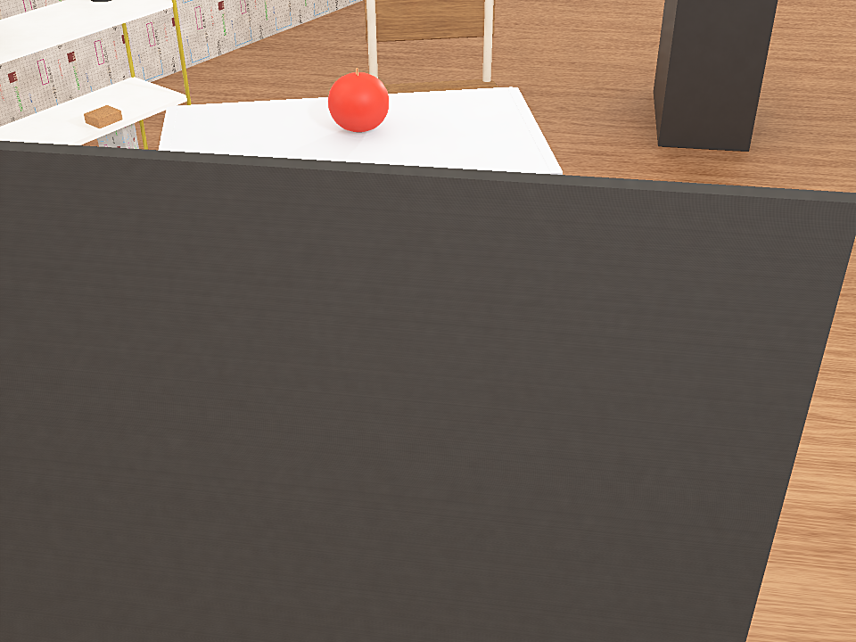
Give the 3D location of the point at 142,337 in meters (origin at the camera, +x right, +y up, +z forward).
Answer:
(-0.307, -0.018, 1.093)

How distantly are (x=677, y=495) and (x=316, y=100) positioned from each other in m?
0.768

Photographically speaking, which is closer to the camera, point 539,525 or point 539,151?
point 539,525

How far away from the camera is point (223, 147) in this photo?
4.446 feet

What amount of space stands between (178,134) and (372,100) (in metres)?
0.273

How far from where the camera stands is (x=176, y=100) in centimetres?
258.5

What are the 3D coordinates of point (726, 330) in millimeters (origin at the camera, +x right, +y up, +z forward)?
(287, -9, 980)

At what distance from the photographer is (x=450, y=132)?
1.391 m

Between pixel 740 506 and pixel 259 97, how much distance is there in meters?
3.743

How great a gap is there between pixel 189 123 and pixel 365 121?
25.7 centimetres

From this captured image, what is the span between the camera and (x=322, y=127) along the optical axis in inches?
55.31

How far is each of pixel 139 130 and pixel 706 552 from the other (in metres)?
3.565

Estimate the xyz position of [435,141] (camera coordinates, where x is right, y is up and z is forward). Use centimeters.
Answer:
(1.0, 24.1, 136.8)

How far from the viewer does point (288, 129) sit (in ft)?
4.595

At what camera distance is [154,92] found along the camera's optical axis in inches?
103.49

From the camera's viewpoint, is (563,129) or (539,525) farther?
(563,129)

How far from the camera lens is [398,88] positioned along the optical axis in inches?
132.54

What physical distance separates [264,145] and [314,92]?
3282mm

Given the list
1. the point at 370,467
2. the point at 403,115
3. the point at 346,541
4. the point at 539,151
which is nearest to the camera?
the point at 370,467

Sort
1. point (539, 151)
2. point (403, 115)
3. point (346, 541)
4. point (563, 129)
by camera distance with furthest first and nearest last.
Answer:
point (563, 129) → point (403, 115) → point (539, 151) → point (346, 541)

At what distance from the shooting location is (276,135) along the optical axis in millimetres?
1387

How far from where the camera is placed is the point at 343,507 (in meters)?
1.197

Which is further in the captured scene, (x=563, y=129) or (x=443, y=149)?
(x=563, y=129)
